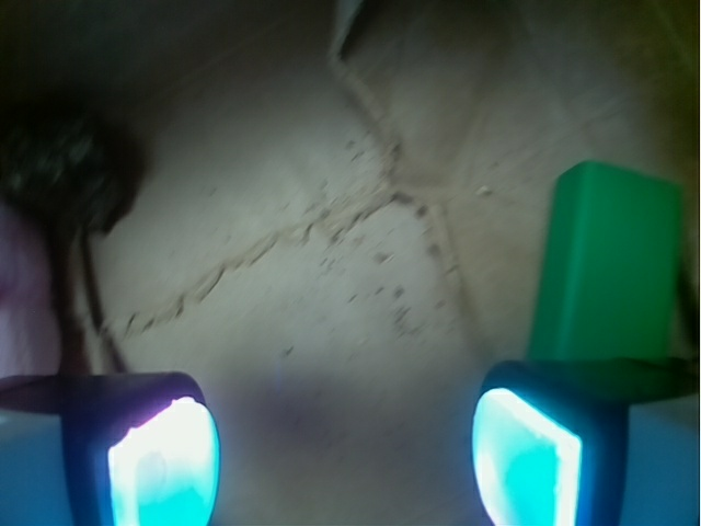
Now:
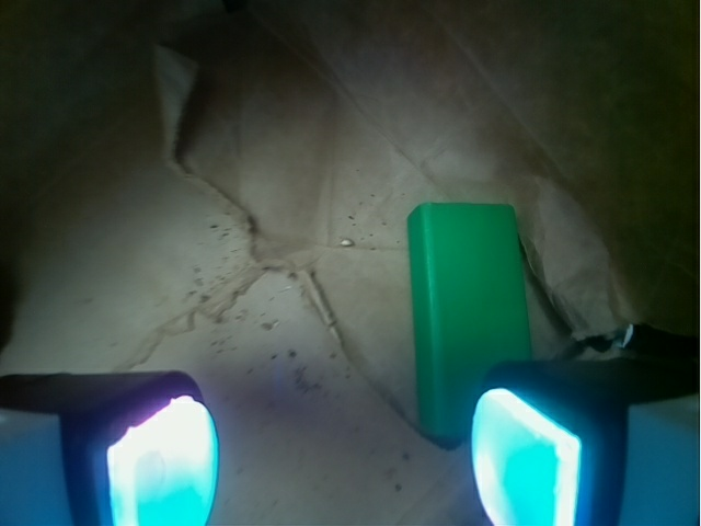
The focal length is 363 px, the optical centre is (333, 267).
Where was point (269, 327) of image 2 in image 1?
[383, 258]
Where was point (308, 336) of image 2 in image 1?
[421, 277]
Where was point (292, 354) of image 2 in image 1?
[400, 292]
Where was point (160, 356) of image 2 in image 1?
[270, 260]
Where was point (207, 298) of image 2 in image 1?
[328, 214]
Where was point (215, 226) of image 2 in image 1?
[353, 142]
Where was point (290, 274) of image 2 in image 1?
[420, 207]
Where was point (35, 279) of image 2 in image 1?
[165, 160]
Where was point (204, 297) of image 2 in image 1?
[325, 212]
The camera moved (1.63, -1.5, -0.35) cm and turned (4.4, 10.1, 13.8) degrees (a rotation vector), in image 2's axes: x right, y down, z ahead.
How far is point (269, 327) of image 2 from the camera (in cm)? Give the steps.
Match in image 1: (383, 258)
Lens distortion: small
Without the rotation = (383, 258) rotated by (-4.4, -10.1, -13.8) degrees = (319, 282)
Disparity in x = 319 - 269 = 50 px
Pixels from centre = 319 - 333 = -14 px
Depth = (focal length · move right - pixels from centre · move ahead) / disparity = (363 · 1.63 - (-14) · (-0.35)) / 50 = (591.69 - 4.9) / 50 = 586.79 / 50 = 11.7 cm
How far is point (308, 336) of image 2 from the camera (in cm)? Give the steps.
Match in image 1: (421, 277)
Lens distortion: small
Without the rotation = (421, 277) rotated by (-4.4, -10.1, -13.8) degrees = (359, 291)
Disparity in x = 359 - 308 = 51 px
Pixels from centre = 359 - 333 = 26 px
Depth = (focal length · move right - pixels from centre · move ahead) / disparity = (363 · 1.63 - 26 · (-0.35)) / 51 = (591.69 - (-9.1)) / 51 = 600.79 / 51 = 11.8 cm
